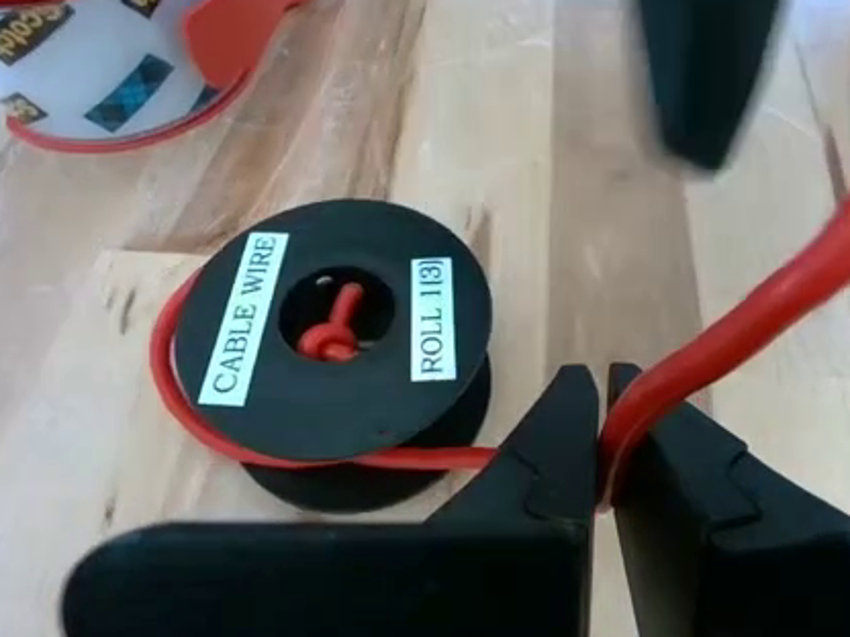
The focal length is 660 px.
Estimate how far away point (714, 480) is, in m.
0.07
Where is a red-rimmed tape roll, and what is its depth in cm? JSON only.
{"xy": [97, 13], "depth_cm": 18.4}
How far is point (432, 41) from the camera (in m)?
0.26
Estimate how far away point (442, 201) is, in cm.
21.1
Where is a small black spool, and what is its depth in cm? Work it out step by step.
Position in the image: (305, 411)
Opposite edges: (176, 330), (489, 330)
Size in the image = 489 - 176 = 313 px
Physical size ≈ 6.7 cm
Depth = focal length * physical size / size in the image = 660 * 6.7 / 313 = 14.1 cm
